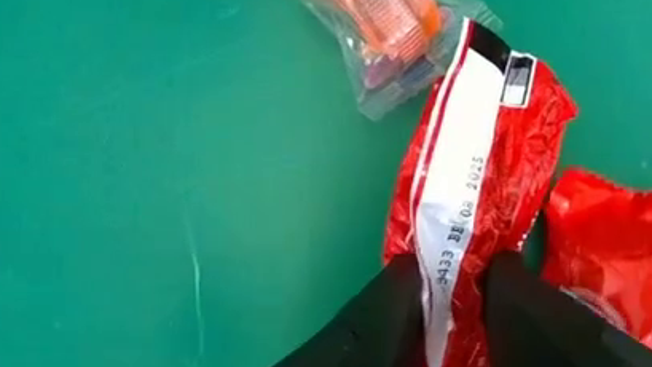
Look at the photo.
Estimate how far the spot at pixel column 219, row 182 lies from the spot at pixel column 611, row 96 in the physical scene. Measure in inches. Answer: about 3.7 in
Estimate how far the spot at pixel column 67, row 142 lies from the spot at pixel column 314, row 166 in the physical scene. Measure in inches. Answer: about 2.3 in
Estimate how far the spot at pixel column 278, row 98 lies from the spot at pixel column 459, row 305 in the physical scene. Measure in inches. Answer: about 2.5 in
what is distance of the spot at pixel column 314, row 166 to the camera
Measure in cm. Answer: about 12.2 cm
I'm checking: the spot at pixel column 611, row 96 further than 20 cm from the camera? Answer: no
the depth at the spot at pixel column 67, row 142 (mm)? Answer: about 129 mm
